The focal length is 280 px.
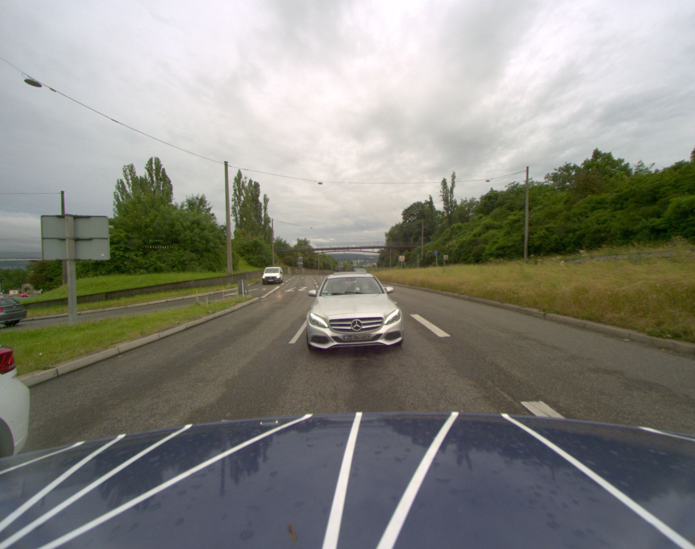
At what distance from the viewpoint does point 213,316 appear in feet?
33.4

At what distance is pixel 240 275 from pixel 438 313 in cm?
2582

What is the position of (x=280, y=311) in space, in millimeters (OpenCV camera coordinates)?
(-2638, 1487, 11597)

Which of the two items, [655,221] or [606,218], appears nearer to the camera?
[655,221]

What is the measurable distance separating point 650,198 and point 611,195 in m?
4.35

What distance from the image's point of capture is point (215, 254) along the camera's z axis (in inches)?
1253

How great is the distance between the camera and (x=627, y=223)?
72.0 feet

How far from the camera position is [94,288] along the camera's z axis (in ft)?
68.6

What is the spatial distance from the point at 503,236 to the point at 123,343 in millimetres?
43606

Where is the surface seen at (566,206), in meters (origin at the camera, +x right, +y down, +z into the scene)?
(27.93, -8.61, 34.69)

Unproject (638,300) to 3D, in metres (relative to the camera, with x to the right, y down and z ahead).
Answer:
(6.26, 0.56, 5.81)

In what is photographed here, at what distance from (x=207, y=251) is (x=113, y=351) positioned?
91.6 ft

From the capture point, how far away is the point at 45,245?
986 centimetres

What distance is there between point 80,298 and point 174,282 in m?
5.17

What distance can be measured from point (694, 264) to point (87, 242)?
17332 mm

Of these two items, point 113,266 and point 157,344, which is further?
point 113,266

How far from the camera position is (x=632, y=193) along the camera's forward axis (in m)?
24.8

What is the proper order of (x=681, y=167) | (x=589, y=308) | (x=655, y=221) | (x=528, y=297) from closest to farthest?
(x=589, y=308) < (x=528, y=297) < (x=655, y=221) < (x=681, y=167)

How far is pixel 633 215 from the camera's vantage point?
73.8 feet

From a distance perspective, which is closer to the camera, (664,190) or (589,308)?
(589,308)

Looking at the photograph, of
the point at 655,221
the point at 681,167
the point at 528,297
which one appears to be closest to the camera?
the point at 528,297

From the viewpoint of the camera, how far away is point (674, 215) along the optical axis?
18887 mm

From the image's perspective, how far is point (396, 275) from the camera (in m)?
26.2
